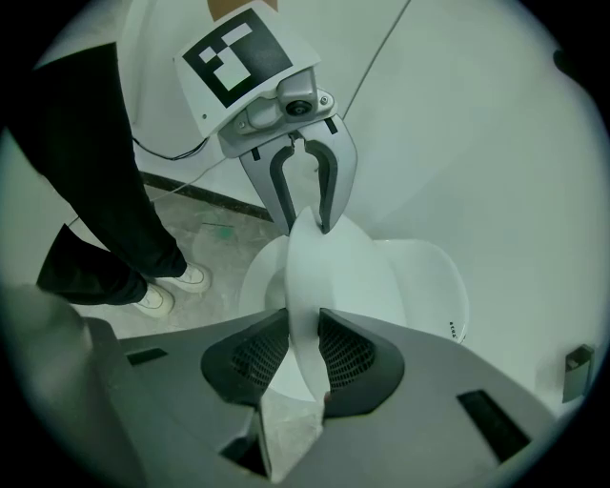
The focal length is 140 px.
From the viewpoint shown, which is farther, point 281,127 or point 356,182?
point 356,182

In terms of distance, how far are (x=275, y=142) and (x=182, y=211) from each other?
74.9 centimetres

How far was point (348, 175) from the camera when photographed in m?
0.123

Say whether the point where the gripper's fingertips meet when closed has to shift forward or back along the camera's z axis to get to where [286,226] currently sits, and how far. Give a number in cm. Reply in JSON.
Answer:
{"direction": "forward", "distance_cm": 3.5}

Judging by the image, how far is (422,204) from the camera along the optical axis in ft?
2.253

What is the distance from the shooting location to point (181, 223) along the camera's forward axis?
0.552m

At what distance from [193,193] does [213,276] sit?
0.440 metres

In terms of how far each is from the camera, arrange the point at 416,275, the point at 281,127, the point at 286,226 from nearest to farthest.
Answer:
the point at 281,127
the point at 286,226
the point at 416,275

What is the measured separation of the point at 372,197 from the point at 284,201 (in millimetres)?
734

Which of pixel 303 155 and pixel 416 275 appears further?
pixel 303 155

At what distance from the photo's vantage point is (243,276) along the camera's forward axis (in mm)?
616

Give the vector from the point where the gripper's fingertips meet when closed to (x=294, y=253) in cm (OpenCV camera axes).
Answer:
(-0.4, -4.2, 2.8)

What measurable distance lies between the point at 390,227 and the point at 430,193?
0.319 metres

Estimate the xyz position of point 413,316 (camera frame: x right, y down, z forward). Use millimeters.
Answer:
(313, 222, 337)

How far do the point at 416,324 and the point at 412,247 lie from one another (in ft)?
0.781

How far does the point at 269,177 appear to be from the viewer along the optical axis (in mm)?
120

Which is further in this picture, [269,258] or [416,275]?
[416,275]

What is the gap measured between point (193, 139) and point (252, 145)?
0.608 m

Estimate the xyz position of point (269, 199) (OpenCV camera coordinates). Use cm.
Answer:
(-3.5, -3.9, 13.0)

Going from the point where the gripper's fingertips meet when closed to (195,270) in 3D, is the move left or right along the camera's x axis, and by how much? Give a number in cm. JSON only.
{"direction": "left", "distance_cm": 43.0}

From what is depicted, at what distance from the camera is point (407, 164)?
0.552m

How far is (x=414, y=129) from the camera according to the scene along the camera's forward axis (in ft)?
1.350

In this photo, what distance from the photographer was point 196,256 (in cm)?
53.9

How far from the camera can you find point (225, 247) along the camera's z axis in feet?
2.065

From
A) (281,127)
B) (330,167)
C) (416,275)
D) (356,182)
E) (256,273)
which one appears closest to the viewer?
(281,127)

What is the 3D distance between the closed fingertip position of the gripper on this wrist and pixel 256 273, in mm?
144

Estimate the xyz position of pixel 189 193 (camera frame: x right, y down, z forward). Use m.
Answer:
(-0.602, -0.243, 0.602)
